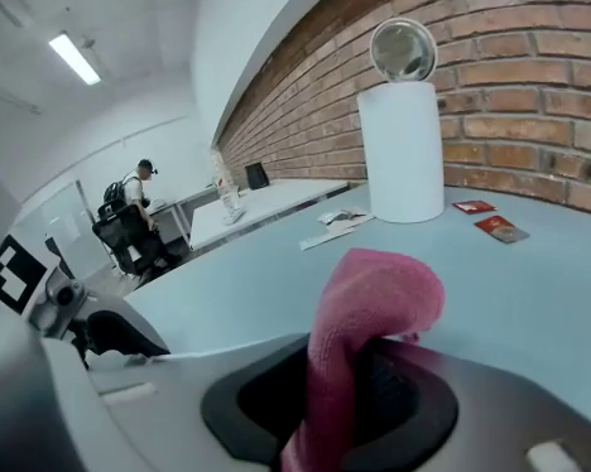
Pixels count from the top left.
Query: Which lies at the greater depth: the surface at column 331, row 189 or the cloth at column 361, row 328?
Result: the surface at column 331, row 189
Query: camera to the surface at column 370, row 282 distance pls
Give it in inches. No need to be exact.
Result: 4 in
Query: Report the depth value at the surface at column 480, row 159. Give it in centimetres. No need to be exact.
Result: 28 cm
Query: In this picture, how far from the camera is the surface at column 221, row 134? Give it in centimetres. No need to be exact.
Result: 260 cm
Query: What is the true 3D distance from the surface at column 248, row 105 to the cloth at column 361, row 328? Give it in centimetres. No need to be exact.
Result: 169 cm
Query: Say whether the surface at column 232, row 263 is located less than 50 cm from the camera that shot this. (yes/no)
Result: yes
